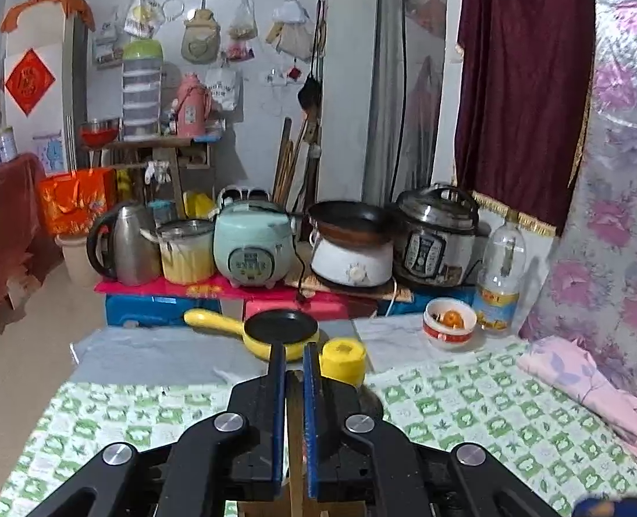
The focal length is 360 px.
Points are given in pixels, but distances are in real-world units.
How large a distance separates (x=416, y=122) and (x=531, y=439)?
2100mm

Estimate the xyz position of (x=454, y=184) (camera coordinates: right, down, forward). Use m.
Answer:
(0.444, -0.242, 1.094)

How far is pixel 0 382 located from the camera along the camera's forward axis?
0.947 meters

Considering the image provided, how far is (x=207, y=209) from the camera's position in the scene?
2.012 metres

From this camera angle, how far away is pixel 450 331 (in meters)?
0.688

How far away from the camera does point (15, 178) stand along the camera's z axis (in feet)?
4.236

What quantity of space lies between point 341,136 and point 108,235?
165.4 centimetres

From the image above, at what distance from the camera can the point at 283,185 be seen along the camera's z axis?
92.88 inches

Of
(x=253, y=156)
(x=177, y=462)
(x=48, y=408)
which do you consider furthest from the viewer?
(x=253, y=156)

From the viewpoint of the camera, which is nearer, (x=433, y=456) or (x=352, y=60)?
(x=433, y=456)

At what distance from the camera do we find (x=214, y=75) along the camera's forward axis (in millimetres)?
1965

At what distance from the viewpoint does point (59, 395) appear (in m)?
0.478

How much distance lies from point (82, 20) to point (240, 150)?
4.898 ft

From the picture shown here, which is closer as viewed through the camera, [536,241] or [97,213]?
[536,241]

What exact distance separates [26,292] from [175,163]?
45.07 inches

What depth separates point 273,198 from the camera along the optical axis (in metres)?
2.402

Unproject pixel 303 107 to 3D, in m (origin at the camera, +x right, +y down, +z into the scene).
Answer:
(-0.088, -0.978, 2.182)

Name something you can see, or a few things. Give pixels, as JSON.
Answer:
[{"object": "chopstick", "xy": [296, 478]}]
